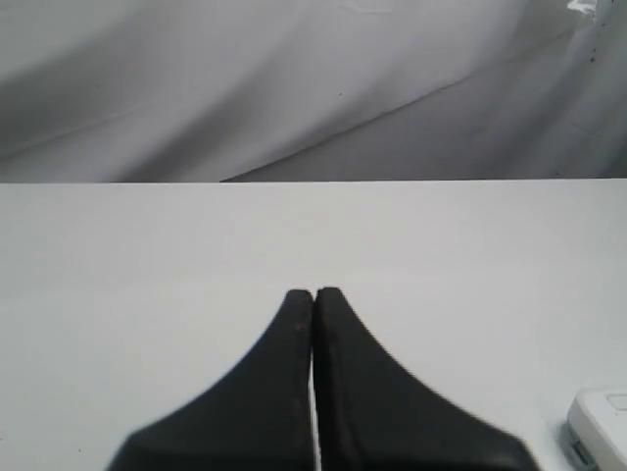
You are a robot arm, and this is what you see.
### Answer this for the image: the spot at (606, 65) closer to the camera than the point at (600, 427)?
no

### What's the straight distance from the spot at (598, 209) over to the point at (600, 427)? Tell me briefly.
Estimated: 42.2 centimeters.

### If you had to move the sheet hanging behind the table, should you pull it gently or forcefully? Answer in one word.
Gently

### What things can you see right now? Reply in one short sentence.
I see a white tabletop, a grey-white sheet behind it, my dark gripper fingers and part of a white object.

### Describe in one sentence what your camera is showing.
My dark gripper points out over a mostly bare white table, with draped pale fabric or plastic behind it and the rounded corner of a white object at the lower right.

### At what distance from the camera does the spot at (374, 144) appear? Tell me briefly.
Somewhere near 99.3 centimeters.

